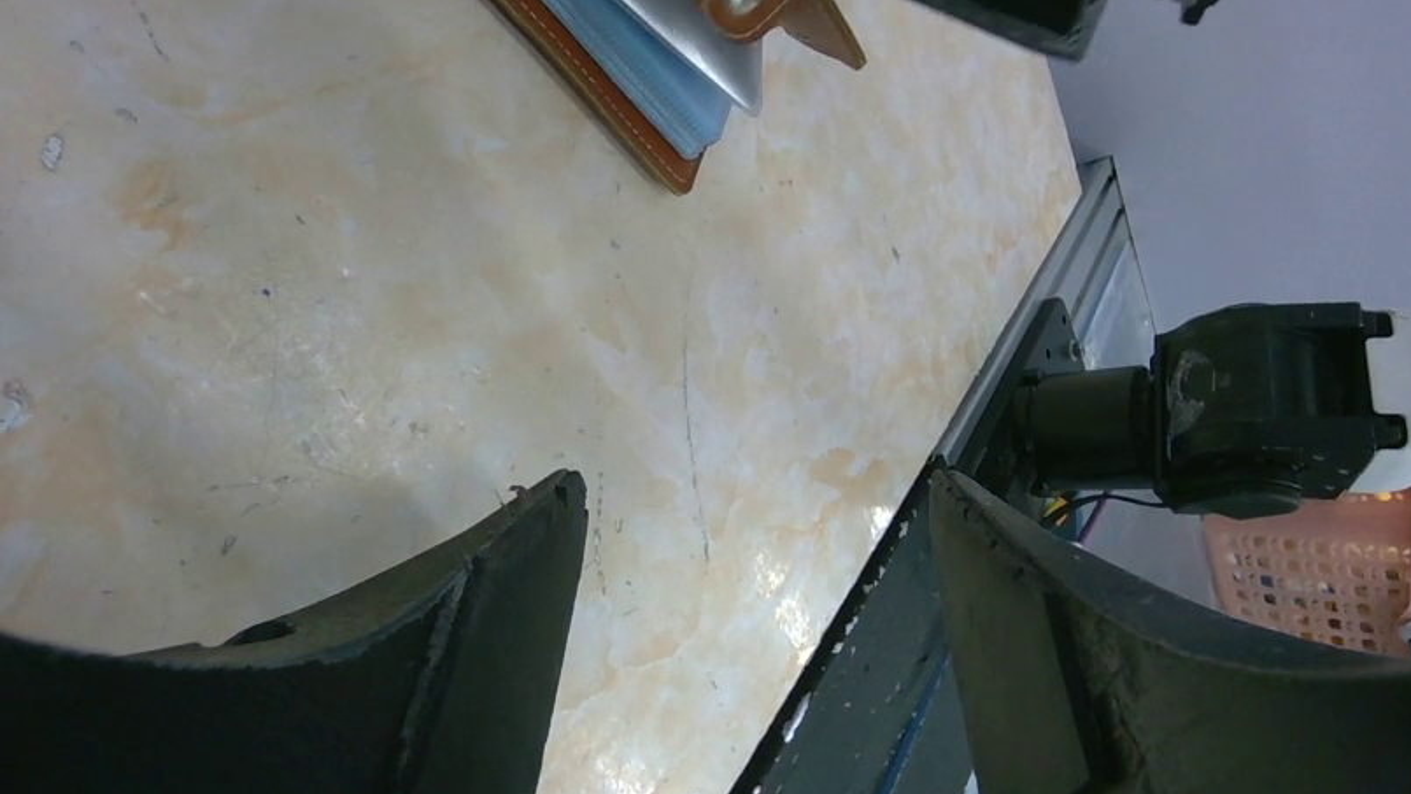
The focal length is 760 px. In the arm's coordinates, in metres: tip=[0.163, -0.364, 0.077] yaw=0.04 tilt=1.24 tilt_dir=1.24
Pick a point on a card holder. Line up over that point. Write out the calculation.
Card holder: pixel (663, 102)
Spot straight below the gripper: (562, 502)
Gap right in the picture: about 0.014 m
Gap up in the picture: about 0.113 m
Picture right, in the arm's axes = (cos(yaw), sin(yaw)) = (cos(0.04), sin(0.04)) = (0.999, 0.040)
Picture up, in the arm's axes = (-sin(yaw), cos(yaw)) = (-0.040, 0.999)
Move = gap right * picture right + gap up * picture up = 0.014 * (0.999, 0.040) + 0.113 * (-0.040, 0.999) = (0.009, 0.113) m
Goal = tip + move = (0.163, -0.364) + (0.009, 0.113) = (0.172, -0.251) m
Length of the move = sqrt(0.009^2 + 0.113^2) = 0.113 m
Lined up already (within 0.02 m)? 0.113 >= 0.02, so no
